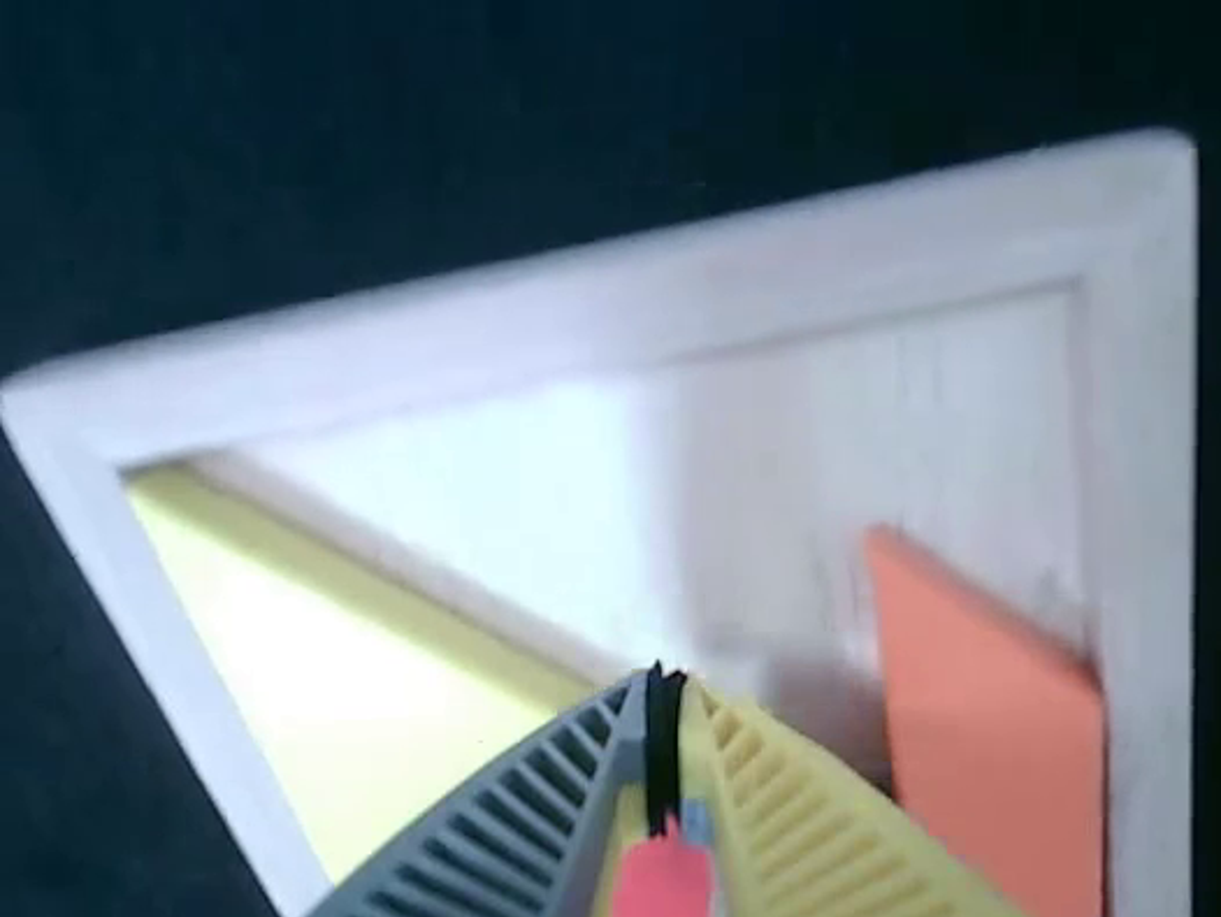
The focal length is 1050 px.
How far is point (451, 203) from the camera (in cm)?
11.5
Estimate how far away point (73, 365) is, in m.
0.123
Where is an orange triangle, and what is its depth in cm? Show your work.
Location: (992, 706)
Opposite edges: (892, 764), (1101, 739)
Span in pixels = √((1101 − 892)² + (764 − 739)²) = 210 px
True span ≈ 2.8 cm
Distance = focal length × true span ÷ span in pixels = 1050 × 2.8 ÷ 210 = 14.0 cm
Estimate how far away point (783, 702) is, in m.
0.145
